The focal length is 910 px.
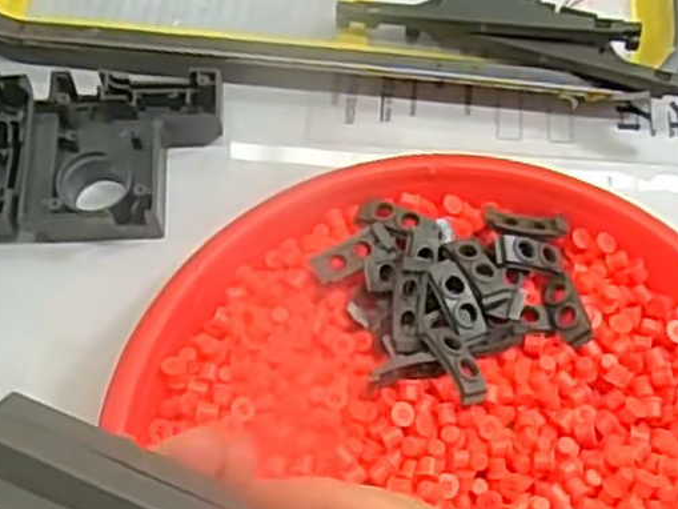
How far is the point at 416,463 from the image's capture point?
12.71 inches

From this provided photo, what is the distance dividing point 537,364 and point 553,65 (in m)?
0.149

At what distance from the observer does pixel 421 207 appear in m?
0.380

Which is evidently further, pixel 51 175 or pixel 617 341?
pixel 51 175

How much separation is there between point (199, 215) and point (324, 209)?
6.5cm

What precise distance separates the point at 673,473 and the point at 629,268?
0.286ft

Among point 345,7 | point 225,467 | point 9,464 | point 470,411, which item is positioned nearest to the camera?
point 9,464

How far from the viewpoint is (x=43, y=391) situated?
374 millimetres

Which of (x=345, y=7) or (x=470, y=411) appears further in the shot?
(x=345, y=7)

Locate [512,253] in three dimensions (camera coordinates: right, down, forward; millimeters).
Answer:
(70, 0, 366)

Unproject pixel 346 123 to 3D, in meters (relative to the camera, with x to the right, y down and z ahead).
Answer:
(0.004, -0.061, 0.432)

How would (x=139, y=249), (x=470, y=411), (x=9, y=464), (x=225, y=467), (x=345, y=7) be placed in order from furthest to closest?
1. (x=345, y=7)
2. (x=139, y=249)
3. (x=470, y=411)
4. (x=225, y=467)
5. (x=9, y=464)

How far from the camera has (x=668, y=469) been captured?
1.068 ft

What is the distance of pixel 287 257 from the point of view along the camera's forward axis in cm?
37.2

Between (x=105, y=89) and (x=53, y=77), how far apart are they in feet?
0.078

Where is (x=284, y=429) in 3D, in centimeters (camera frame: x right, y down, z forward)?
(-2.0, 6.4, 32.8)

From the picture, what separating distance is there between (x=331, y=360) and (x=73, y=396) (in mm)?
112

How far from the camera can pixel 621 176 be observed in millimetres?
415

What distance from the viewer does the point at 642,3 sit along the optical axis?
1.484 feet

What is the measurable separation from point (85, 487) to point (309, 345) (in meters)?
0.162

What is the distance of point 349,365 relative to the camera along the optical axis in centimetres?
34.2

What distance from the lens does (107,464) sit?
0.644 ft

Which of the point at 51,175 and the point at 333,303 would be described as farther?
the point at 51,175
